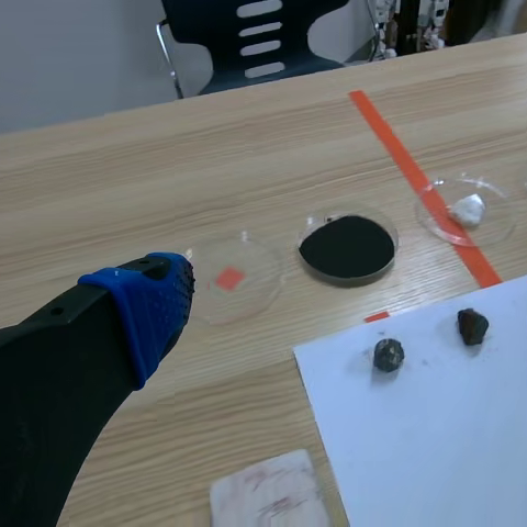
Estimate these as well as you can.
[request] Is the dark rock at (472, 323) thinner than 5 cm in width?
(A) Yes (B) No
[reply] A
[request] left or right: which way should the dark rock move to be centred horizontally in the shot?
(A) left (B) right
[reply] A
